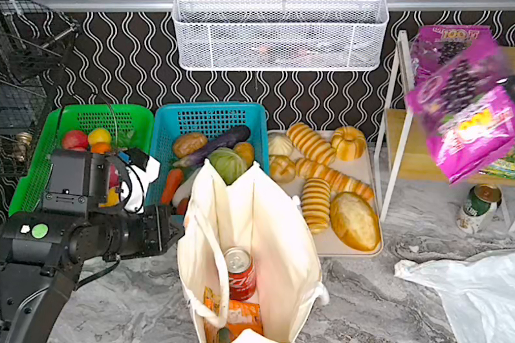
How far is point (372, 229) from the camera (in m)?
1.014
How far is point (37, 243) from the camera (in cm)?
47.0
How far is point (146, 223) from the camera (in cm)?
62.7
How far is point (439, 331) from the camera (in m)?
0.924
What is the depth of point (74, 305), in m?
0.953
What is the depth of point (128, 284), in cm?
98.4
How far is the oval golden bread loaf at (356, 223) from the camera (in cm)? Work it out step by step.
Real size ≈ 14.1 cm
Edges: (341, 194), (370, 252)
Apparent size = √((370 - 341)² + (252 - 194)²) = 65 px
Focal length ≈ 480 px
Depth = focal length · real size / apparent size = 480 · 14.1 / 65 = 104.1 cm
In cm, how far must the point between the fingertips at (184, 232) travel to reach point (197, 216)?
3.7
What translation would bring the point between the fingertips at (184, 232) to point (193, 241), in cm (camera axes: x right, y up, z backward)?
0.9, -1.6, -3.5
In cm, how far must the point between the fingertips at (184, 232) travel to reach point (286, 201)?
16.9
